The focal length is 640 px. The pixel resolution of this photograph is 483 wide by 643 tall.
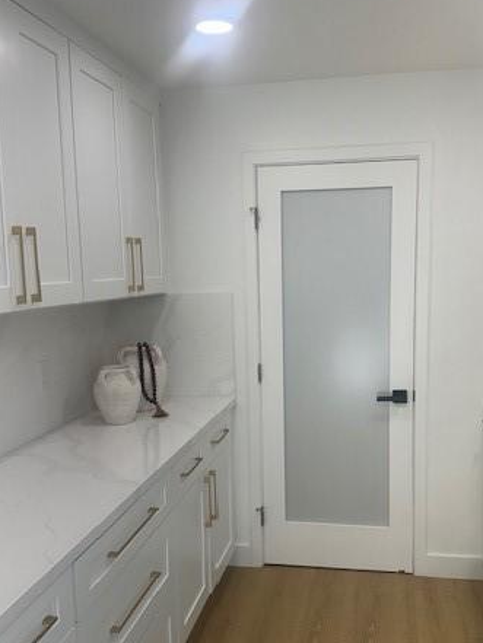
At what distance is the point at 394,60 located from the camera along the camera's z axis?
2770 millimetres

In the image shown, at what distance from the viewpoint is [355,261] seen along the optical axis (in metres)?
3.10

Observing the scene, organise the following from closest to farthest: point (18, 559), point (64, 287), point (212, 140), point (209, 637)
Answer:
point (18, 559) < point (64, 287) < point (209, 637) < point (212, 140)

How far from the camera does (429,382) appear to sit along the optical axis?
3050 mm

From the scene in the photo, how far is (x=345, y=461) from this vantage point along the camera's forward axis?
10.5ft

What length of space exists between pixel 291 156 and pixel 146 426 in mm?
1440

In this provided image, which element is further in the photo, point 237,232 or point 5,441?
point 237,232

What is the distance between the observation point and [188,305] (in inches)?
129

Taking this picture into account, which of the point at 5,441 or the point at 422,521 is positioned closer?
the point at 5,441

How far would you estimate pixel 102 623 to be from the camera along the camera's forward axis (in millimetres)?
1742

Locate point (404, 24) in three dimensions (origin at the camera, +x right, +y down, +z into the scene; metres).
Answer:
(0.59, -1.07, 2.34)

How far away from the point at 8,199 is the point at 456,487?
238cm

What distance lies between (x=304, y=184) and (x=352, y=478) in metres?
1.48

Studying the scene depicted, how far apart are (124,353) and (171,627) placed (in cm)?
125

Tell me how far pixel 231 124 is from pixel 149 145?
42 cm

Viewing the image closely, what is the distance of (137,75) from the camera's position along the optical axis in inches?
115

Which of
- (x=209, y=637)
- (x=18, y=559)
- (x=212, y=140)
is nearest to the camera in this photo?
(x=18, y=559)

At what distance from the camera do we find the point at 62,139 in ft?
7.31

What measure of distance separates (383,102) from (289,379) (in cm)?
139

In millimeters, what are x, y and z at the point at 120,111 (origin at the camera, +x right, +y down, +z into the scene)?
(-494, -860, 2715)

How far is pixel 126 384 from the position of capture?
2.76m

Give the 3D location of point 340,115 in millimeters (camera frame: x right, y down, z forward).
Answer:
(468, -964, 3046)

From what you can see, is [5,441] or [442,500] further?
[442,500]
